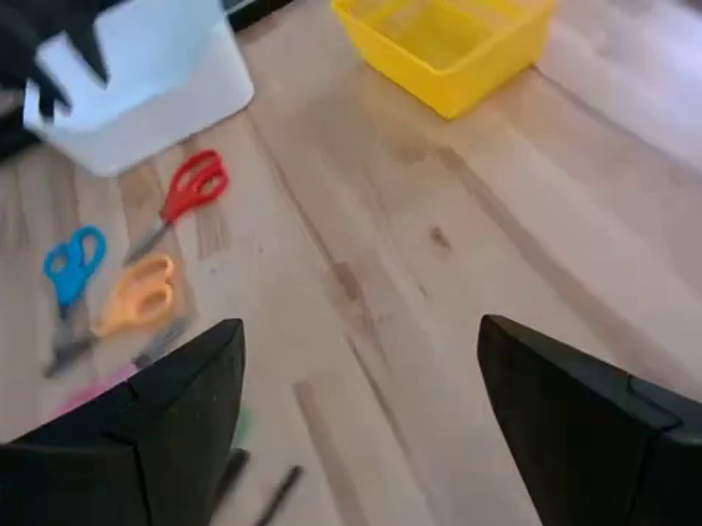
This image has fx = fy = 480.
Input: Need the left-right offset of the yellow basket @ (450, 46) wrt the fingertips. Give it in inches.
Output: Right 3.7 inches.
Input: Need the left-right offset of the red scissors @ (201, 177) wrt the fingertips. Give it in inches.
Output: Left 4.8 inches.
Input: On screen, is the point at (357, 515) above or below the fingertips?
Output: Below.
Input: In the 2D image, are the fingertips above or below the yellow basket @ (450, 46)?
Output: Below.
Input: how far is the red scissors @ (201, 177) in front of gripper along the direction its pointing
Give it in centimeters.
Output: 31.9 centimeters.
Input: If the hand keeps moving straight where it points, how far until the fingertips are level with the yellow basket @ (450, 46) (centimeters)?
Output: 35.7 centimeters.
